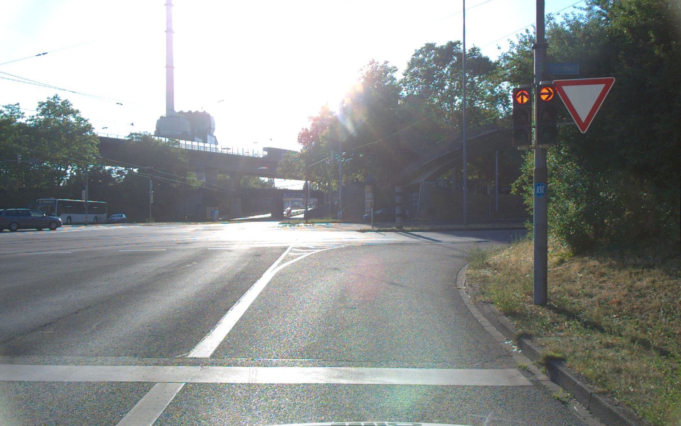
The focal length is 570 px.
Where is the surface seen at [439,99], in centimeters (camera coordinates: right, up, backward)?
(1212, 1355, -7442)

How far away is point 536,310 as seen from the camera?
7.99 metres

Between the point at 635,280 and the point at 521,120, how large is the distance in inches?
116

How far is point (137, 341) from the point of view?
656 cm

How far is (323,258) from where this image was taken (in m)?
16.8

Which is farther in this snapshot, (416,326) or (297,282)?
(297,282)

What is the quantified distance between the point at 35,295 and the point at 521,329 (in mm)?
8029

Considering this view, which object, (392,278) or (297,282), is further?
(392,278)

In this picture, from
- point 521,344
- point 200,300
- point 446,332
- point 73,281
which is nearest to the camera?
point 521,344

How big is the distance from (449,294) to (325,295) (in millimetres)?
2239

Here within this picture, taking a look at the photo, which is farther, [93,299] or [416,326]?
[93,299]

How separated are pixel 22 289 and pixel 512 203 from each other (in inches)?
2856

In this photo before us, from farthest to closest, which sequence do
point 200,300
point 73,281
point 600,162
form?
point 73,281 → point 600,162 → point 200,300

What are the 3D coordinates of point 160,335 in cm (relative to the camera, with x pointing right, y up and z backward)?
(-222, -144, -687)

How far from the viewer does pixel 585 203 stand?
11046 mm

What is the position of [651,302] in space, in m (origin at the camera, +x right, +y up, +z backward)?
(4.03, -1.17, -7.57)

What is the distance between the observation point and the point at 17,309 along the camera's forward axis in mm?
8458

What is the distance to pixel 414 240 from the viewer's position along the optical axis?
25.4 m

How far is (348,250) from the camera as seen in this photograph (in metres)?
19.7

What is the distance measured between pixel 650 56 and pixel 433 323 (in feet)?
18.0

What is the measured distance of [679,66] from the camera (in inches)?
337

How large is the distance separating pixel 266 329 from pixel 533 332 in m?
3.20

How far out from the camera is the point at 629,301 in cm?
784
